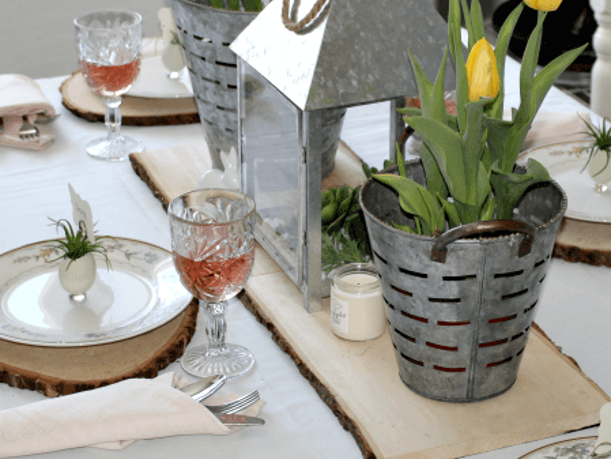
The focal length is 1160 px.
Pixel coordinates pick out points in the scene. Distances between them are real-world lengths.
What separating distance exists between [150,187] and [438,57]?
49 cm

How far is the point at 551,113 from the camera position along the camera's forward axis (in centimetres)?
158

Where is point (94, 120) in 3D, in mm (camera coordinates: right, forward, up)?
(-299, 1657, 154)

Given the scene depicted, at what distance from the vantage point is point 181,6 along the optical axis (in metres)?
1.35

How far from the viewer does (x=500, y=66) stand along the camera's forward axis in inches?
41.8

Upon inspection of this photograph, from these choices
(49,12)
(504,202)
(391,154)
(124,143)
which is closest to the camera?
(504,202)

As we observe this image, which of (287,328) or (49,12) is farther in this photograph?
(49,12)

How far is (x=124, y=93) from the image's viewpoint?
1.67 m

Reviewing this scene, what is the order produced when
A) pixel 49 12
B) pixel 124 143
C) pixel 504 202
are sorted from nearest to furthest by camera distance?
1. pixel 504 202
2. pixel 124 143
3. pixel 49 12

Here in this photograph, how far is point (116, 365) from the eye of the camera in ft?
3.61

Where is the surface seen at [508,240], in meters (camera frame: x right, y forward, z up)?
(0.16, 0.93, -0.01)

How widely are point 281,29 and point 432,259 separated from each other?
32cm

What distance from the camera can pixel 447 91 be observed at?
1213mm

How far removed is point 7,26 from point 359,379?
1.31 metres

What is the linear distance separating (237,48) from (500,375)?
17.3 inches

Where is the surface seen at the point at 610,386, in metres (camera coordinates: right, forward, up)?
(0.29, 1.07, -0.15)

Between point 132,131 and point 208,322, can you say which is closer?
point 208,322

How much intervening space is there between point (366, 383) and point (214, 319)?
0.53ft

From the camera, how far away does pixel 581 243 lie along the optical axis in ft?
4.21

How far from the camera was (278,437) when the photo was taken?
3.32 ft

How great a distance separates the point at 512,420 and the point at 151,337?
36 cm

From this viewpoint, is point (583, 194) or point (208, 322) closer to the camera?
point (208, 322)

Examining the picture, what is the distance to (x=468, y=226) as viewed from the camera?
912 mm
